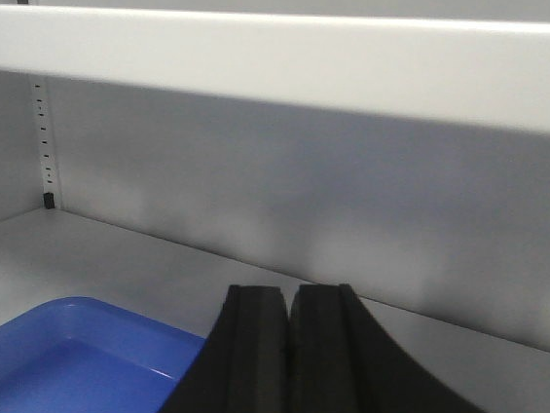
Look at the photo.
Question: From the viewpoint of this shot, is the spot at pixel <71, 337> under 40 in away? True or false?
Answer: true

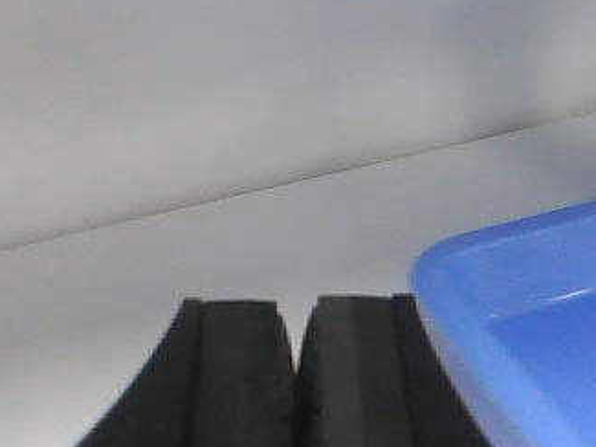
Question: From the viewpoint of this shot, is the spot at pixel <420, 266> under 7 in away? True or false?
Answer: false

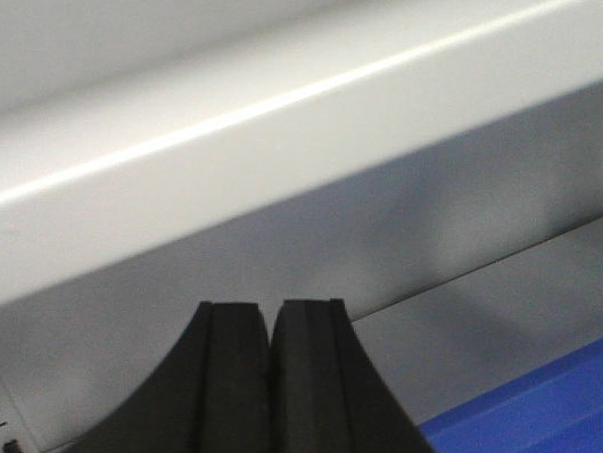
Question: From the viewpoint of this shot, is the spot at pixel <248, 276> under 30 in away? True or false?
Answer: true

